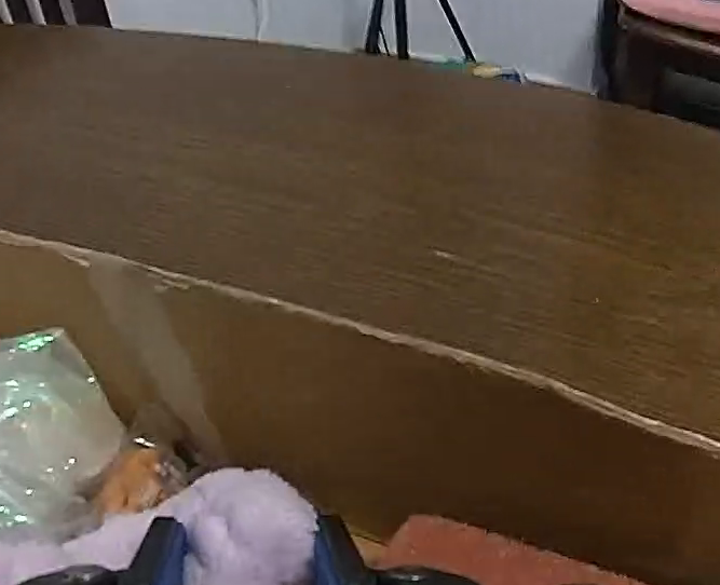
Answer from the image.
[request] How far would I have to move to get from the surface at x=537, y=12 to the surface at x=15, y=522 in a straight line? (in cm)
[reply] Approximately 164 centimeters
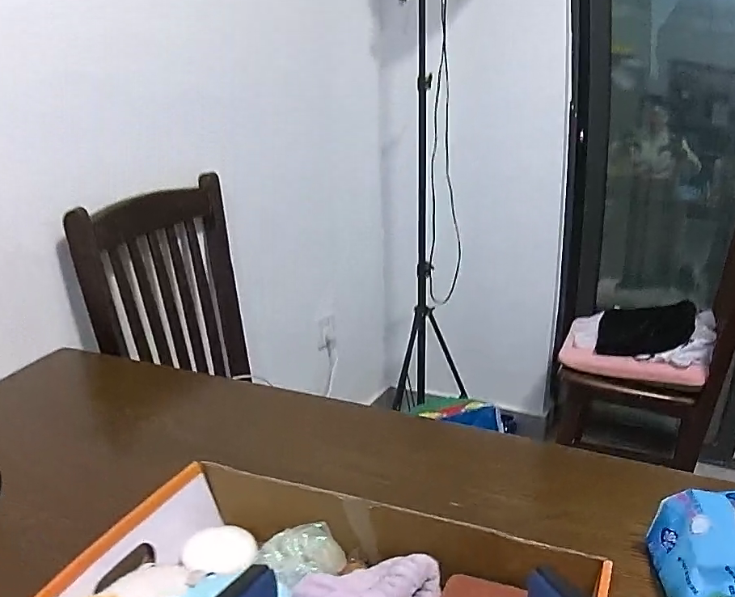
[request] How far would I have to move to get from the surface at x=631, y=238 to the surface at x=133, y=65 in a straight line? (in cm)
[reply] Approximately 150 centimeters
